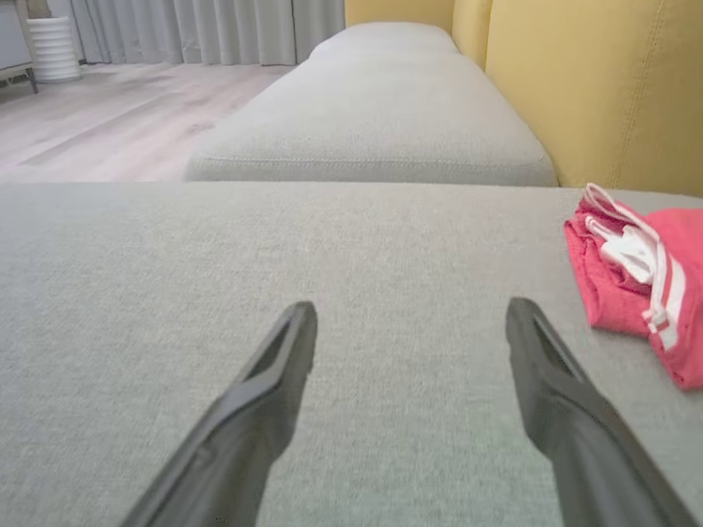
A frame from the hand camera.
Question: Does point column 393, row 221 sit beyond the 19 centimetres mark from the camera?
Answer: Yes.

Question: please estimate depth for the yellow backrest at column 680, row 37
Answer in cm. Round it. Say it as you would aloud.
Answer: Forty-eight centimetres.

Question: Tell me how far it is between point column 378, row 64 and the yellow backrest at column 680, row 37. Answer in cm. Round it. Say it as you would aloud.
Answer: Seventy-eight centimetres.

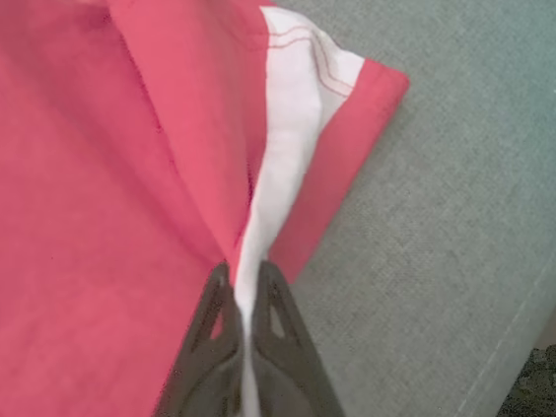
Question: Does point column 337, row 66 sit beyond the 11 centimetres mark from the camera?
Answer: Yes.

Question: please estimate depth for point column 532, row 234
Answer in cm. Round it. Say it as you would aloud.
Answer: Nineteen centimetres.

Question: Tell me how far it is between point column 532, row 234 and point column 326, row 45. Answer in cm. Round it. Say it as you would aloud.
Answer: Eleven centimetres.

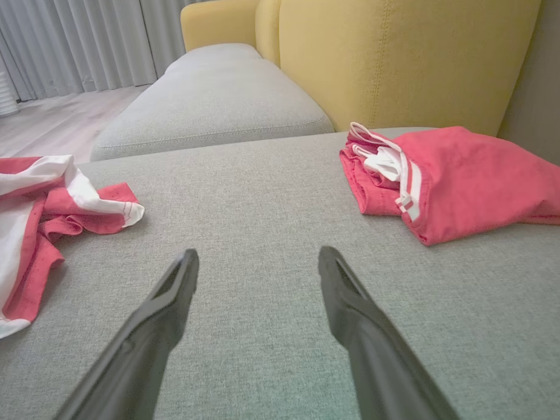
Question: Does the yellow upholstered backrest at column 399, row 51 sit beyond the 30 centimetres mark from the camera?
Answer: Yes.

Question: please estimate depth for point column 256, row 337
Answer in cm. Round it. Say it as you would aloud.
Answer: Seventeen centimetres.

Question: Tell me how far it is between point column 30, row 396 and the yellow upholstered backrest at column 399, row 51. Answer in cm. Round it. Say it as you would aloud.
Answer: Sixty-five centimetres.

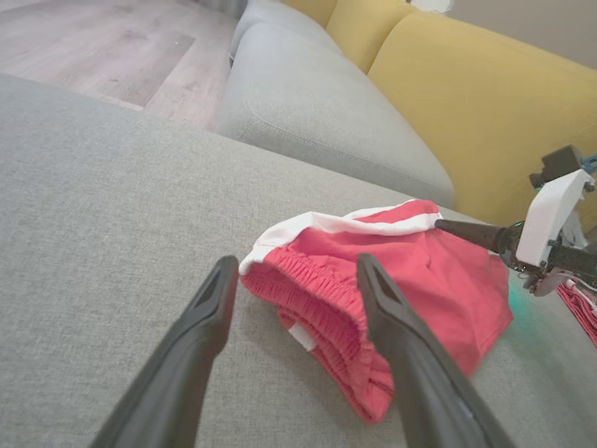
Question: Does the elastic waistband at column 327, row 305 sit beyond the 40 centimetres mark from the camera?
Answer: No.

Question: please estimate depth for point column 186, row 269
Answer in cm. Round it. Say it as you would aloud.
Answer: Twenty centimetres.

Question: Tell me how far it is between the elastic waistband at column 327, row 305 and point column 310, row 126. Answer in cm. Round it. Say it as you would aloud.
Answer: Fifty centimetres.

